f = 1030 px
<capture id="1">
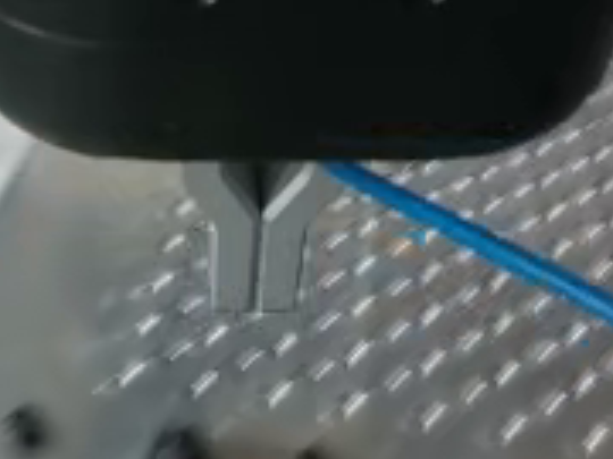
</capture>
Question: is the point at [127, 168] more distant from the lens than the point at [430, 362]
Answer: yes

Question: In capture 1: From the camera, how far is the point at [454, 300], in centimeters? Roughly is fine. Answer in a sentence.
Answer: The depth is 31 cm.

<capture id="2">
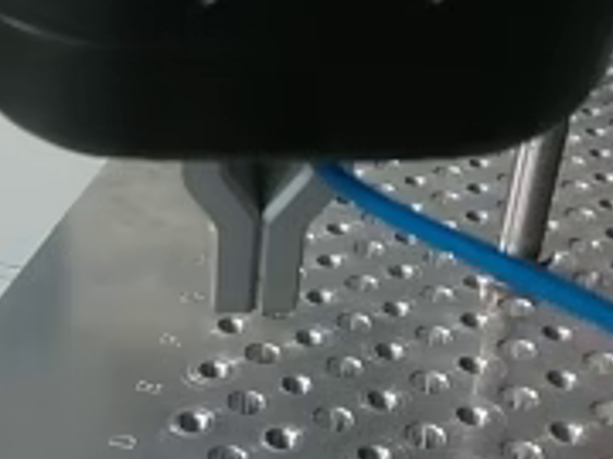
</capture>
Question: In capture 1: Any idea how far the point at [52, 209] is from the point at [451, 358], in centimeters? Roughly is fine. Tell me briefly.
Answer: approx 14 cm

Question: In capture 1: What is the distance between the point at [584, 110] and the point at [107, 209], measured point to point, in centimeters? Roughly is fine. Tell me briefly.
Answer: About 19 cm.

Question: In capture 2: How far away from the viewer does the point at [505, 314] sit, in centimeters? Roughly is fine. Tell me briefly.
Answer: Approximately 28 cm.

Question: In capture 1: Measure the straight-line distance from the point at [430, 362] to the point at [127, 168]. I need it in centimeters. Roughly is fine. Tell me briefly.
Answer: 13 cm or so.

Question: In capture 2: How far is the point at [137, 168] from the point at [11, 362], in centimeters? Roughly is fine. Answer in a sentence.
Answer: I get 11 cm.

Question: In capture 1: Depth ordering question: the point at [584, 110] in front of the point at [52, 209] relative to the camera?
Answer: no

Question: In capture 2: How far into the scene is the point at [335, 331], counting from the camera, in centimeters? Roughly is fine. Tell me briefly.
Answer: Around 27 cm.

